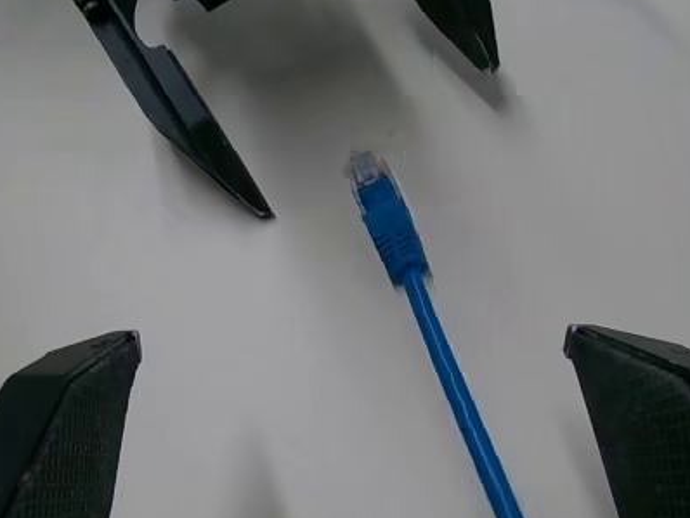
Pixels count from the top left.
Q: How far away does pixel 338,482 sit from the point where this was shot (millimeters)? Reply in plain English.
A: 148 millimeters, roughly.
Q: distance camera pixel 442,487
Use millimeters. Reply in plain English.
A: Roughly 144 millimeters from the viewpoint.
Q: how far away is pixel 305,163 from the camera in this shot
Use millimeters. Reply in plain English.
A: Somewhere near 203 millimeters.
